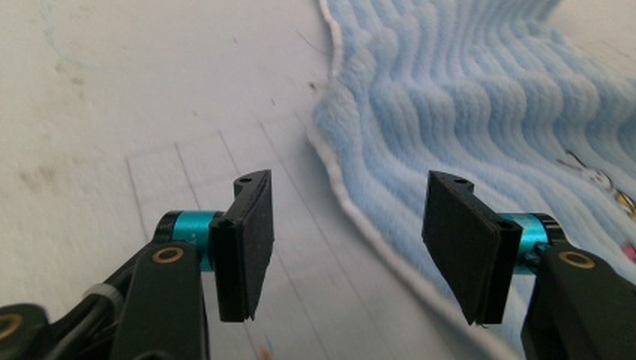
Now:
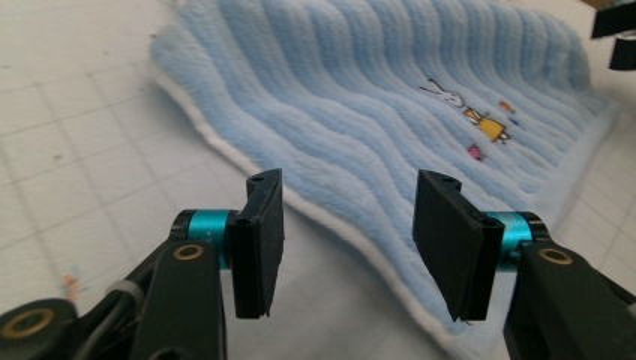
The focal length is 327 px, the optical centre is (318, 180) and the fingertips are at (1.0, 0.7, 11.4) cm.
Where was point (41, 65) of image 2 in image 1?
[221, 113]
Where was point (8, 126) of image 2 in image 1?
[200, 175]
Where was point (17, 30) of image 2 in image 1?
[201, 77]
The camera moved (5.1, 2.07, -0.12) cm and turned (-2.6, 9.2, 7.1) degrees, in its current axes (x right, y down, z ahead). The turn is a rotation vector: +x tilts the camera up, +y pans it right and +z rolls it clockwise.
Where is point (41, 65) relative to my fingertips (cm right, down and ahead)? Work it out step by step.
Match in image 1: (221, 113)
Lens distortion: small
Without the rotation = (221, 113) rotated by (2.6, -9.2, -7.1) degrees = (150, 109)
Parallax in x = 150 - 41 = 109 px
Pixels from centre = 150 - 318 = -168 px
Depth = (focal length × move right - pixels from centre × move ahead) / parallax = (327 × 5.1 - (-168) × (-0.12)) / 109 = (1667.7 - 20.16) / 109 = 1647.54 / 109 = 15.1 cm
Right of the camera = (x - centre x) × depth / focal length = (41 - 318) × 15.1 / 327 = -12.8 cm
Down from the camera = (y - centre y) × depth / focal length = (65 - 180) × 15.1 / 327 = -5.3 cm
From the fingertips = (right, down, depth) - fingertips = (-12.8, -5.3, 15.1) - (1.0, 0.7, 11.4) = (-13.8, -6.0, 3.7) cm
Is that point where the fingertips would close? no
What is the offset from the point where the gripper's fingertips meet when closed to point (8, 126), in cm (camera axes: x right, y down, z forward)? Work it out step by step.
Match in image 1: (200, 175)
Lens distortion: small
Without the rotation = (200, 175) rotated by (2.6, -9.2, -7.1) degrees = (136, 178)
Parallax in x = 136 - 8 = 128 px
Pixels from centre = 136 - 318 = -182 px
Depth = (focal length × move right - pixels from centre × move ahead) / parallax = (327 × 5.1 - (-182) × (-0.12)) / 128 = (1667.7 - 21.84) / 128 = 1645.86 / 128 = 12.9 cm
Right of the camera ≈ -12.4 cm
Down from the camera ≈ -2.1 cm
From the fingertips = (right, down, depth) - fingertips = (-12.4, -2.1, 12.9) - (1.0, 0.7, 11.4) = (-13.4, -2.8, 1.5) cm
Is that point where the fingertips would close? no
